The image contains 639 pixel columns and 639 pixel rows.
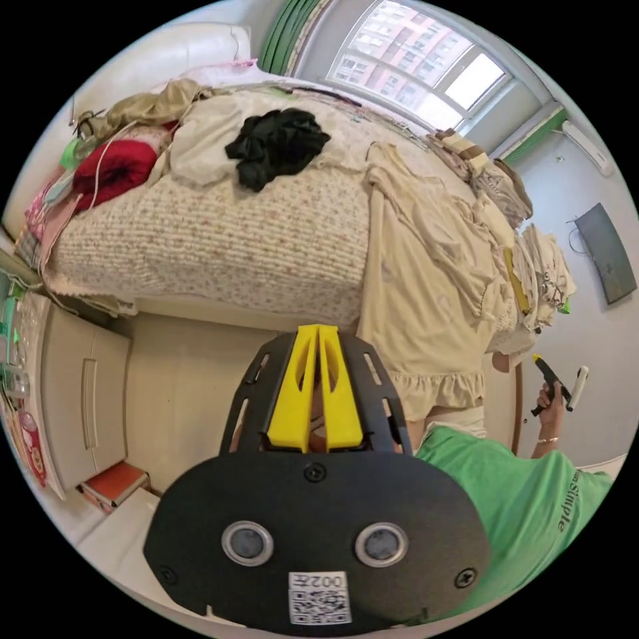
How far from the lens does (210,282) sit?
0.898 feet

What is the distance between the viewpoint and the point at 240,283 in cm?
28.4

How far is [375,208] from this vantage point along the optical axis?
30.4 cm

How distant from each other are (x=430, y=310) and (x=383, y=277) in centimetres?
12.0

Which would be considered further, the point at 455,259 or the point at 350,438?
the point at 455,259

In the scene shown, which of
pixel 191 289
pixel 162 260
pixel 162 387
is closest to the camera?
pixel 162 260

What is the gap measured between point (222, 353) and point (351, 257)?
623 mm

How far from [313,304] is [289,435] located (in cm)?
30.7

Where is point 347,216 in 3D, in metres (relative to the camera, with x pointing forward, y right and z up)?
(0.285, 0.040, 0.183)

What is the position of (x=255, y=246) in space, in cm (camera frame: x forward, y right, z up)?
(24.2, -9.7, 11.1)

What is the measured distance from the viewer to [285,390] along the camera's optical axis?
7.7 cm

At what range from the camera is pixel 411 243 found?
1.002 feet

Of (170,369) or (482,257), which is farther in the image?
(170,369)

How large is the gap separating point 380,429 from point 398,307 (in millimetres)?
277

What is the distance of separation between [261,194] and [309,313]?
0.792 feet

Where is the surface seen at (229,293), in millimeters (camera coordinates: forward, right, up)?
(305, -165, 56)

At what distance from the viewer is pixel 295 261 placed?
0.880 ft

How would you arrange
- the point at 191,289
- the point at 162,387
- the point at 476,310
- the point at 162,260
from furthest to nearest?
the point at 162,387 > the point at 476,310 > the point at 191,289 > the point at 162,260

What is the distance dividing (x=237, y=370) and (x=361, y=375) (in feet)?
2.302

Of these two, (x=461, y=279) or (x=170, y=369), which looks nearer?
(x=461, y=279)

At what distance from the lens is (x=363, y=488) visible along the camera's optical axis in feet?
0.135

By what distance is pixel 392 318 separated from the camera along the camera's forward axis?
11.95 inches

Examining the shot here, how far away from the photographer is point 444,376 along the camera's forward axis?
321 mm
